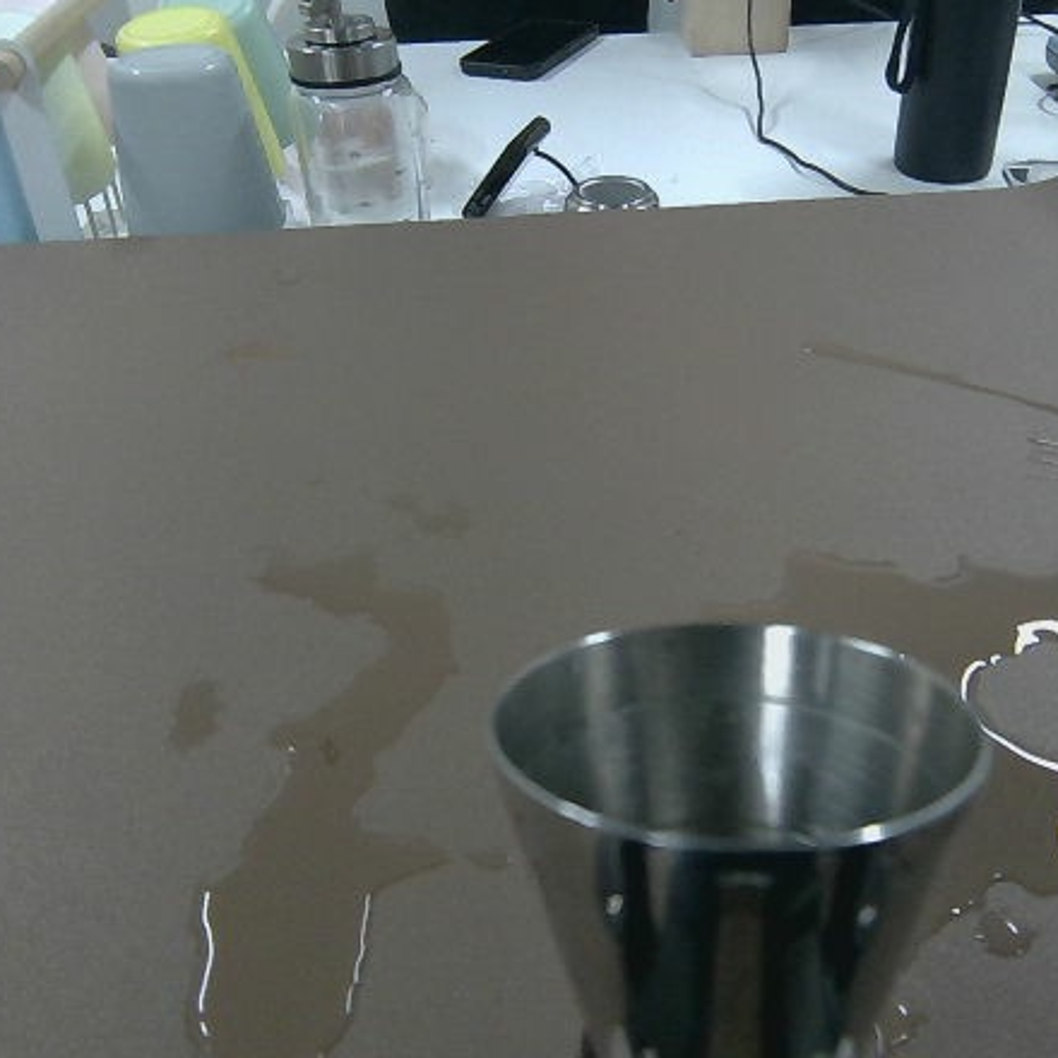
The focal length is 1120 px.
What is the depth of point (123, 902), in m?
0.229
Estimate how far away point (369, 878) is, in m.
0.233
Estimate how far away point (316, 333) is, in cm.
42.2
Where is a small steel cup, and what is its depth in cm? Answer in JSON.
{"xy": [736, 799], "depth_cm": 19.4}
